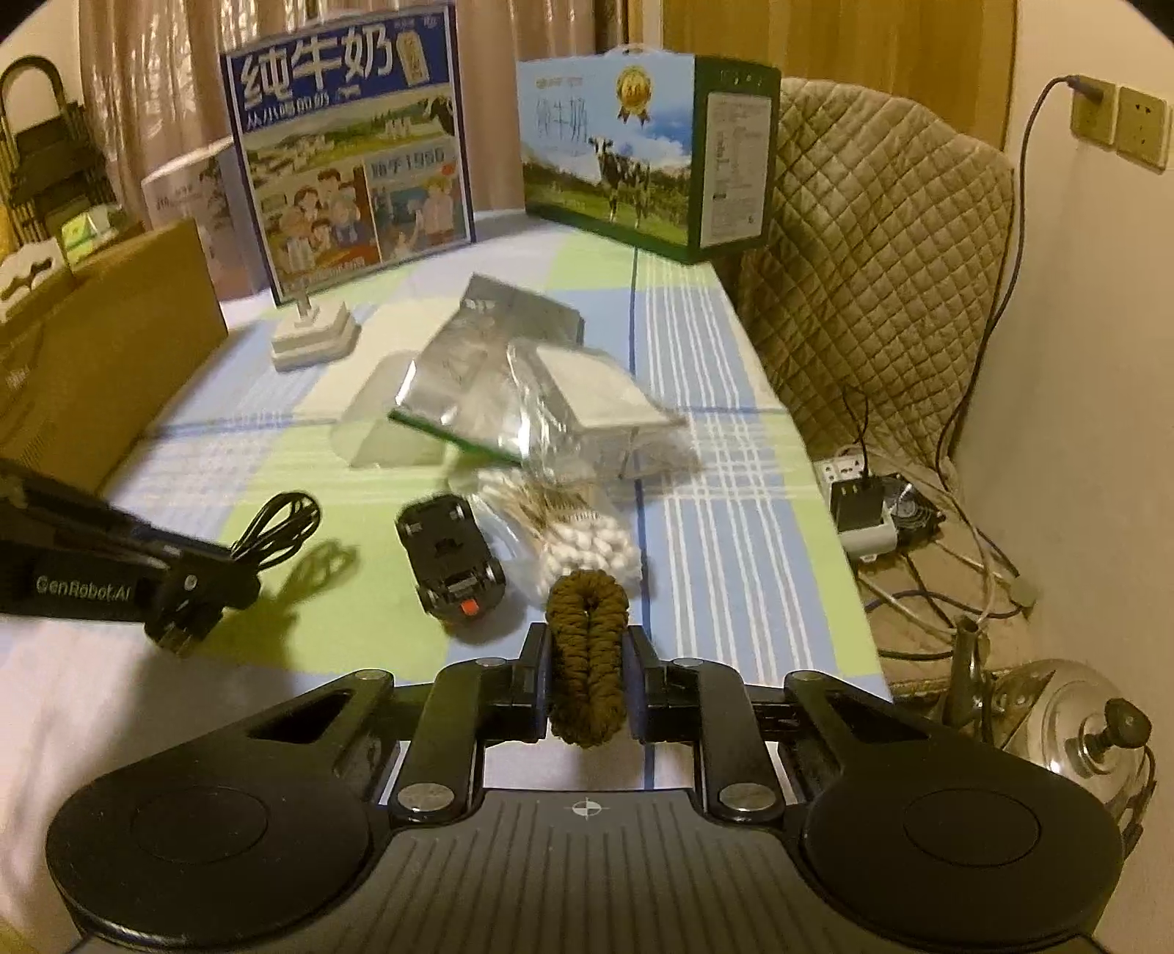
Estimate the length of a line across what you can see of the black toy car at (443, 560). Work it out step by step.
Actual size ≈ 3.2 cm
Opposite edges: (413, 571), (488, 546)
Size in the image = √((488 - 413)² + (571 - 546)²) = 79 px
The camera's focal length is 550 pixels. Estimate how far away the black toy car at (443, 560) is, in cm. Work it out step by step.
Distance = focal length · actual size / size in the image = 550 · 3.2 / 79 = 22.3 cm
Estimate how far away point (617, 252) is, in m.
0.498
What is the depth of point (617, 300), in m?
0.417
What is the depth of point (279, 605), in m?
0.218
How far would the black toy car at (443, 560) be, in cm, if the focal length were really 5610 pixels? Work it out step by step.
Distance = focal length · actual size / size in the image = 5610 · 3.2 / 79 = 227.2 cm
